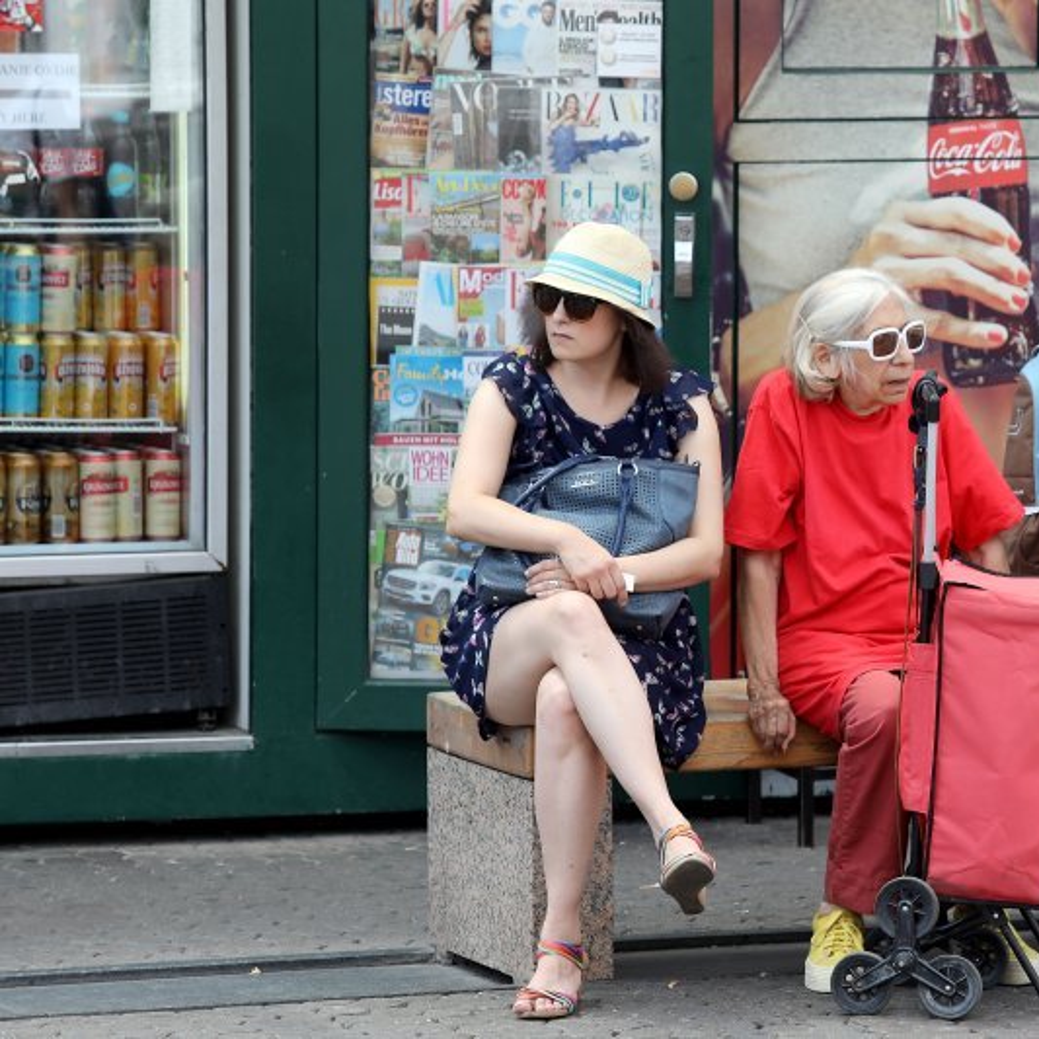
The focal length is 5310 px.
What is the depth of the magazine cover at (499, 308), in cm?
1199.3
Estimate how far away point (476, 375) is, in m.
12.009
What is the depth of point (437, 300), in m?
11.931
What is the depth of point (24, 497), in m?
12.360
